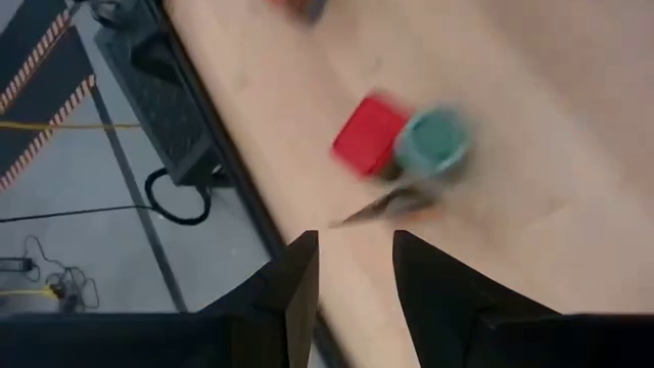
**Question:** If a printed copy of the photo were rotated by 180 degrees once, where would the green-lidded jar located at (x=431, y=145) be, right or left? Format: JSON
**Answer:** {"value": "left"}

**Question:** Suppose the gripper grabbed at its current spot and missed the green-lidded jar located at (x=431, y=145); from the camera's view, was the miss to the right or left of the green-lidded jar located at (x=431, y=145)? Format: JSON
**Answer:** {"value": "left"}

